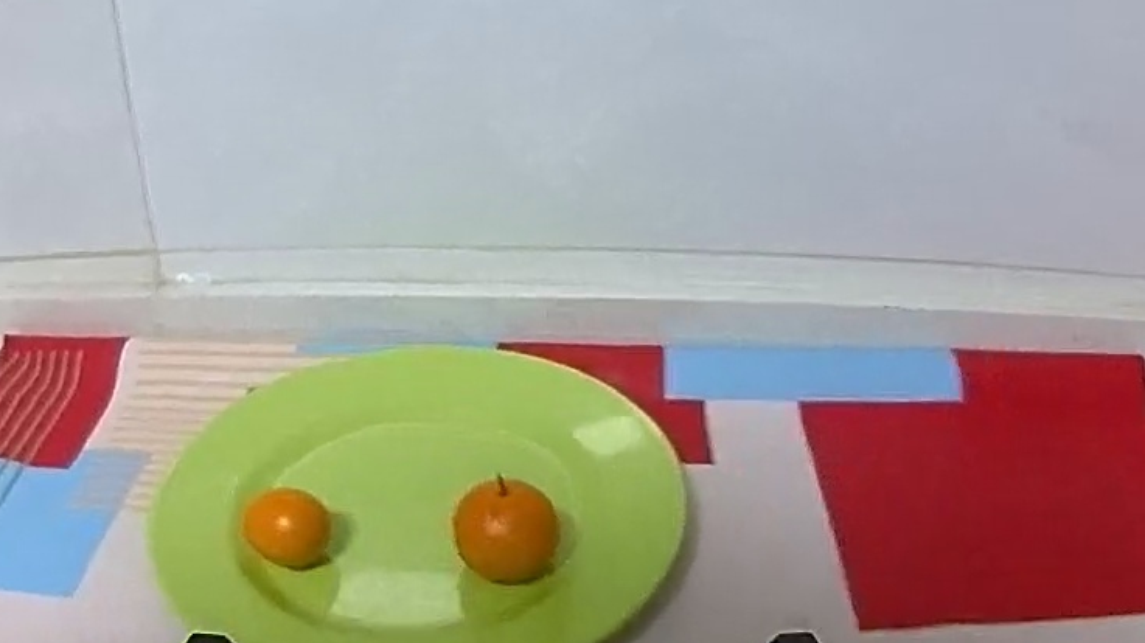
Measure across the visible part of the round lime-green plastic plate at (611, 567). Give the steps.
True span ≈ 21.6 cm
Edge pixels: (150, 552), (688, 499)
Apparent span = sqrt((688 - 150)^2 + (552 - 499)^2) = 541 px
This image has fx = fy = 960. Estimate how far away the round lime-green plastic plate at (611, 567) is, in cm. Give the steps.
Distance from the camera = focal length * true span / apparent span = 960 * 21.6 / 541 = 38.3 cm
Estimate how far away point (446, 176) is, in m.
0.466
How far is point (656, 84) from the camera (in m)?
0.431
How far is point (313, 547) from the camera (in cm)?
36.2
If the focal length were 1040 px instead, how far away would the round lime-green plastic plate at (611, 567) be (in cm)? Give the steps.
Distance from the camera = focal length * true span / apparent span = 1040 * 21.6 / 541 = 41.5 cm
